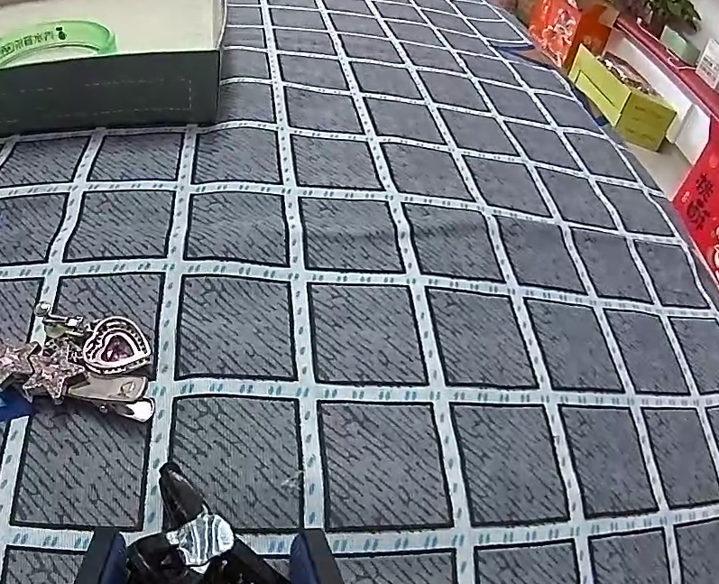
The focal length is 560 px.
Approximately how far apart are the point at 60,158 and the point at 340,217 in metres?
0.11

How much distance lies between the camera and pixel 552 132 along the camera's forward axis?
0.966 feet

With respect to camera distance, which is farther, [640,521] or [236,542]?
[640,521]

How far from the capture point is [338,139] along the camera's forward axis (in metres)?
0.24

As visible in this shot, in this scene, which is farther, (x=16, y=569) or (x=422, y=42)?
(x=422, y=42)

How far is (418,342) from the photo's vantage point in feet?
0.56

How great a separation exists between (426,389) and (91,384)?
3.69 inches

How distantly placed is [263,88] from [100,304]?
0.479ft

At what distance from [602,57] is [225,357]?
2.07m

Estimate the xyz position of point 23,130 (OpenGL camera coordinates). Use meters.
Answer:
(-0.138, 0.078, -0.204)

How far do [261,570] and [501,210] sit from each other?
0.17 meters

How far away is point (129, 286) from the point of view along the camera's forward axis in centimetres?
15.8

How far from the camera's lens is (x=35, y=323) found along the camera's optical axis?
14.5 cm

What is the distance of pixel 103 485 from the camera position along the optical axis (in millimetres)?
117

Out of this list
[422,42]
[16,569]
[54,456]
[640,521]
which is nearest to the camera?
[16,569]

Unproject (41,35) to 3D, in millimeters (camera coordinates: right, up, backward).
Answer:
(-160, 153, -250)

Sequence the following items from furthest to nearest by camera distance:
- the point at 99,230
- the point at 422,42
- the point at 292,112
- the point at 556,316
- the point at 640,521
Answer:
1. the point at 422,42
2. the point at 292,112
3. the point at 556,316
4. the point at 99,230
5. the point at 640,521

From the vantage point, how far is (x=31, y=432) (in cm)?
12.1

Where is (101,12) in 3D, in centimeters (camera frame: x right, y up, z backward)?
(-15.0, 19.3, -30.4)

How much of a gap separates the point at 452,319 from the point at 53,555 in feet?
0.45

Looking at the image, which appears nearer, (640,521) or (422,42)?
(640,521)

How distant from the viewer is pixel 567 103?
327 mm

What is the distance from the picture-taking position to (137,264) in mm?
163
